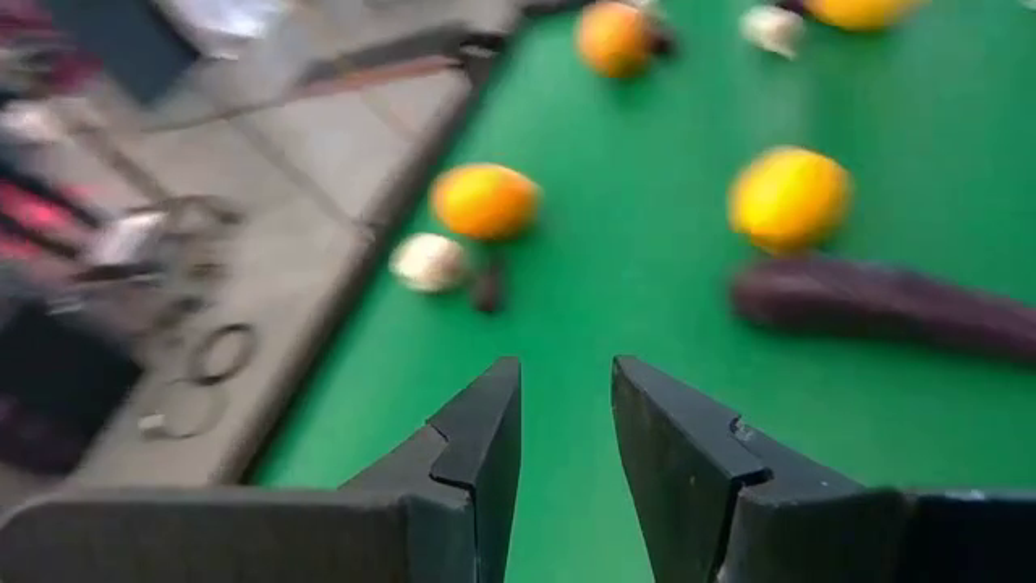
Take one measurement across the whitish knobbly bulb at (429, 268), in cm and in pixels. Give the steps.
True span ~ 4.4 cm
Endpoints: (429, 234), (429, 292)
Apparent span = 292 - 234 = 58 px
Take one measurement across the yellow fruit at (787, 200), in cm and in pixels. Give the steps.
True span ~ 6.2 cm
Endpoints: (758, 245), (819, 154)
Apparent span = sqrt((819 - 758)**2 + (245 - 154)**2) = 110 px
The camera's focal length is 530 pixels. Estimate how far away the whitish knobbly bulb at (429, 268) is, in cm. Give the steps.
Depth = focal length * true span / apparent span = 530 * 4.4 / 58 = 40.2 cm
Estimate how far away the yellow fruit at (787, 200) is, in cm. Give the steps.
Depth = focal length * true span / apparent span = 530 * 6.2 / 110 = 29.9 cm
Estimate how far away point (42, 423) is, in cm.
180.2
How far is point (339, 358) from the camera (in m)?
0.416
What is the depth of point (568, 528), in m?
0.267
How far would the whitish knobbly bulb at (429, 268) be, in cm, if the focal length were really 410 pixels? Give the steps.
Depth = focal length * true span / apparent span = 410 * 4.4 / 58 = 31.1 cm
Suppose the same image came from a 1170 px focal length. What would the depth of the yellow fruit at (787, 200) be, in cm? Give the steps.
Depth = focal length * true span / apparent span = 1170 * 6.2 / 110 = 65.9 cm
